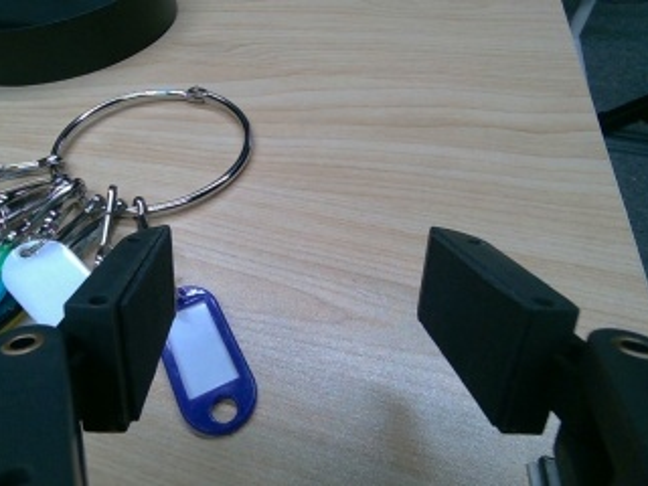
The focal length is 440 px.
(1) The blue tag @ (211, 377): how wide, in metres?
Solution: 0.020
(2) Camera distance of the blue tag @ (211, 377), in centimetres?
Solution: 12.1
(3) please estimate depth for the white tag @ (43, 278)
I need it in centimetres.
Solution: 13.1
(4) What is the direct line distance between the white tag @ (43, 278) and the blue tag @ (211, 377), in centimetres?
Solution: 5.9
